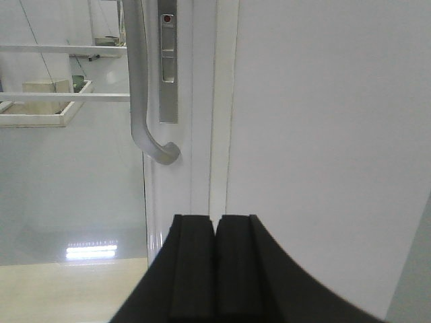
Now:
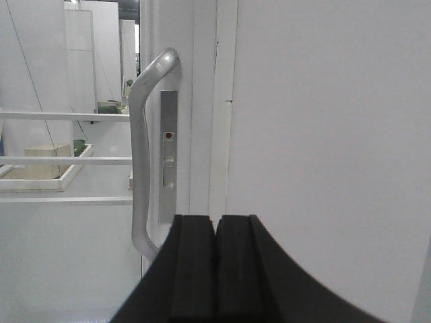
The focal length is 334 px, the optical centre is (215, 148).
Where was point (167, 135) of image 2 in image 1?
[165, 18]
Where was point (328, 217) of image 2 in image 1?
[340, 120]
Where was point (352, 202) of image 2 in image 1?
[367, 103]
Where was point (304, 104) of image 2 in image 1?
out of view
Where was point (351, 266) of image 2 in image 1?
[361, 172]
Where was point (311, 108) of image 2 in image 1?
out of view
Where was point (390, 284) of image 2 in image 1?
[399, 192]
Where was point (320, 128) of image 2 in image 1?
[339, 14]
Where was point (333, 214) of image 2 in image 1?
[345, 116]
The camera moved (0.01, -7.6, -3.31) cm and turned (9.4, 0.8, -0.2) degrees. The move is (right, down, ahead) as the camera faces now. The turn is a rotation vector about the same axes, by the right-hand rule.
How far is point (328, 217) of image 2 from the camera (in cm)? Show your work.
In image 1: (340, 120)
Lens distortion: small
Without the rotation = (340, 120) rotated by (-9.4, -0.8, 0.2) degrees = (335, 175)
Parallax in y = 175 - 217 = -42 px
Pixels from centre = 175 - 148 = 27 px
Depth = (focal length * move down - pixels from centre * move ahead) / parallax = (334 * (-7.6) - 27 * (-3.31)) / (-42) = (-2538.4 - (-89.37)) / (-42) = -2449.03 / (-42) = 58.3 cm
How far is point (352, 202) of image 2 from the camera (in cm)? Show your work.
In image 1: (367, 103)
Lens distortion: small
Without the rotation = (367, 103) rotated by (-9.4, -0.8, 0.2) degrees = (360, 159)
Parallax in y = 159 - 202 = -43 px
Pixels from centre = 159 - 148 = 11 px
Depth = (focal length * move down - pixels from centre * move ahead) / parallax = (334 * (-7.6) - 11 * (-3.31)) / (-43) = (-2538.4 - (-36.41)) / (-43) = -2501.99 / (-43) = 58.2 cm
